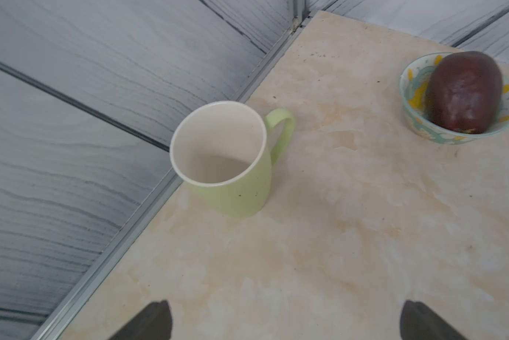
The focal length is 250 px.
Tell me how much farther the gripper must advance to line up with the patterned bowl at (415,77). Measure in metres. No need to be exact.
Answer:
0.25 metres
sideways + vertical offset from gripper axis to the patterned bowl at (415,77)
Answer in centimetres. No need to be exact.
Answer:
right by 17 centimetres, up by 4 centimetres
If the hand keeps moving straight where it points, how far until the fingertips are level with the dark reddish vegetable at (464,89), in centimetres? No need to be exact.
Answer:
19 centimetres
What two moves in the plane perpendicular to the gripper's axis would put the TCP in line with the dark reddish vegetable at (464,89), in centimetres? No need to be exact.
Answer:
right by 19 centimetres, up by 4 centimetres
